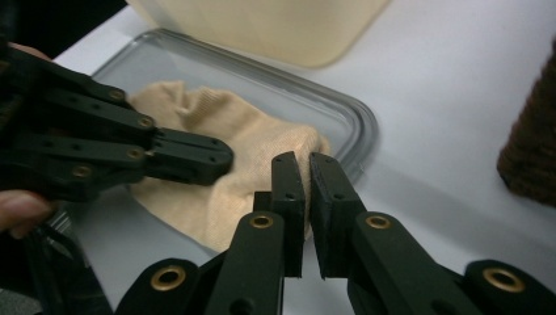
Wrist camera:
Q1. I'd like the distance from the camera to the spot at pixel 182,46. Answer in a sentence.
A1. The distance from the camera to the spot at pixel 182,46 comes out to 11 inches.

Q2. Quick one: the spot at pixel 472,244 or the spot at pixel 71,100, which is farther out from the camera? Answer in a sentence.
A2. In terms of distance to the camera, between the spot at pixel 71,100 and the spot at pixel 472,244 the larger belongs to the spot at pixel 71,100.

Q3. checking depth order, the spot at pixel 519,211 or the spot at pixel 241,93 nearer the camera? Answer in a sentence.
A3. Comparing the spot at pixel 519,211 with the spot at pixel 241,93, the nearer to the camera is the spot at pixel 519,211.

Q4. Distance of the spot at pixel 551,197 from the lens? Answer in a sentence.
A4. The spot at pixel 551,197 appears at a camera distance of 4 inches.

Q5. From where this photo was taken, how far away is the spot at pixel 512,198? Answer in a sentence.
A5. Looking through the camera, the spot at pixel 512,198 is about 5 inches away.

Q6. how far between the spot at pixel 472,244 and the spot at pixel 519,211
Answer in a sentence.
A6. The actual distance between the spot at pixel 472,244 and the spot at pixel 519,211 is close to 1 inch.

